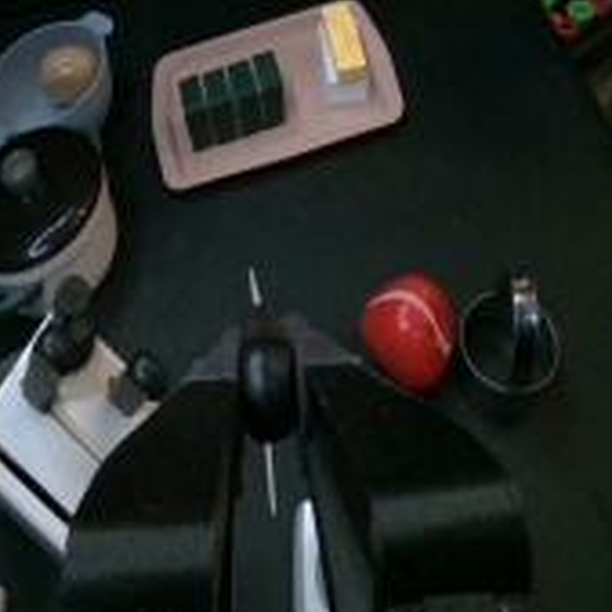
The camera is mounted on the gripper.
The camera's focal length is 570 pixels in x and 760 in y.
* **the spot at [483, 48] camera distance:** 20.6 in
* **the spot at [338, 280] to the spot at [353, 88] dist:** 5.6 in
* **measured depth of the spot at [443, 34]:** 21.1 in
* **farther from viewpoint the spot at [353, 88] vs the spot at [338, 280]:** the spot at [353, 88]
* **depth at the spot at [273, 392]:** 4.5 in
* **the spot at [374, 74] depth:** 19.9 in
